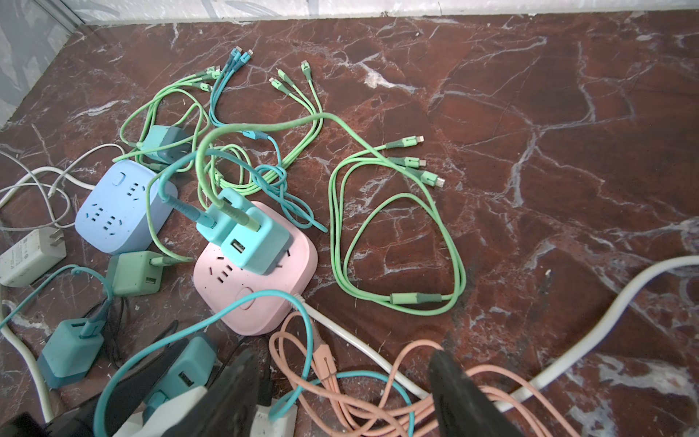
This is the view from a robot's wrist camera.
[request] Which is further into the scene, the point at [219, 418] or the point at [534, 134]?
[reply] point at [534, 134]
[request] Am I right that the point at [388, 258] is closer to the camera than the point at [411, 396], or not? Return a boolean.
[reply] false
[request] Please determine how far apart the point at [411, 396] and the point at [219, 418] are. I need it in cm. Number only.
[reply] 17.0
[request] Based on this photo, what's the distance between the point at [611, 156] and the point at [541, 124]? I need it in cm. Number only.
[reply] 5.9
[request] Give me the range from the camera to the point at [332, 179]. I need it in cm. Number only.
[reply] 26.3
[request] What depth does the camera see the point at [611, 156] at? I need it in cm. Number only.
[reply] 21.6
